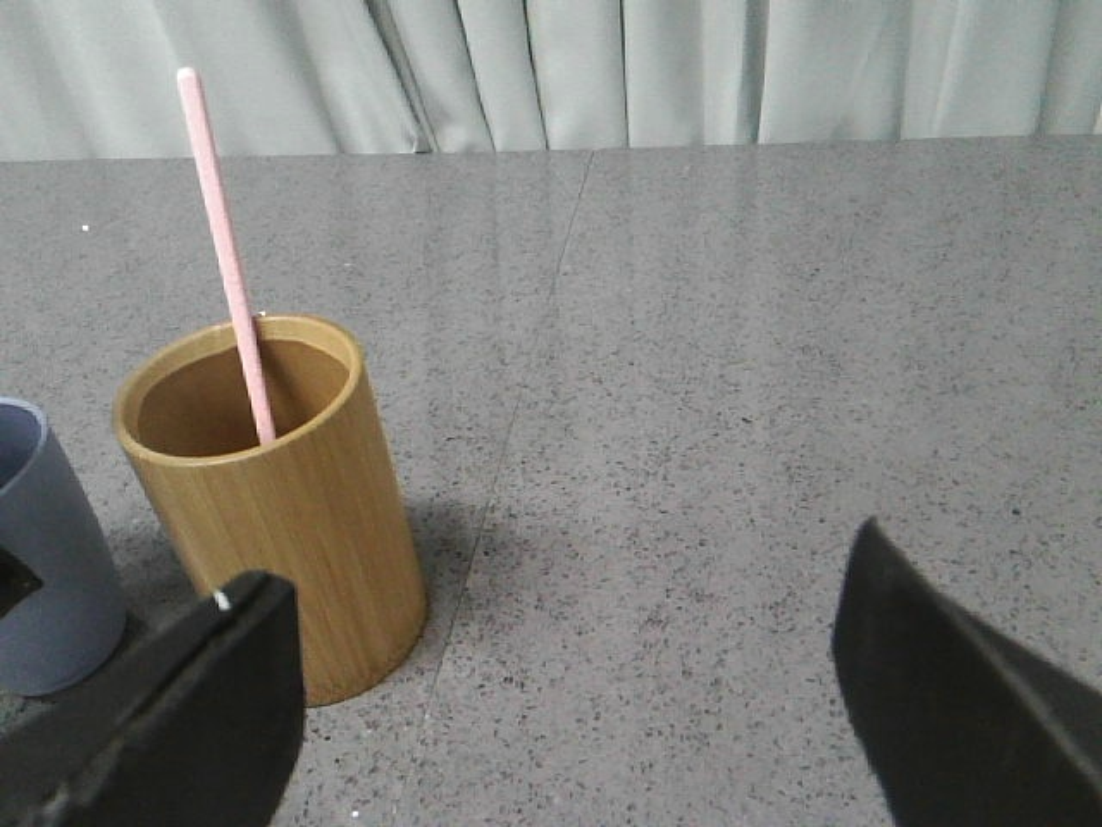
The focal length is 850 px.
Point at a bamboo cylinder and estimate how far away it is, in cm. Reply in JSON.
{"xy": [303, 507], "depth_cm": 27.3}
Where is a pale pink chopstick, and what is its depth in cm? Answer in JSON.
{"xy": [190, 85], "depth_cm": 28.9}
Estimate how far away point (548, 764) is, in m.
0.304
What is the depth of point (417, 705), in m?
0.328
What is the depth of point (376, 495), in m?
0.298
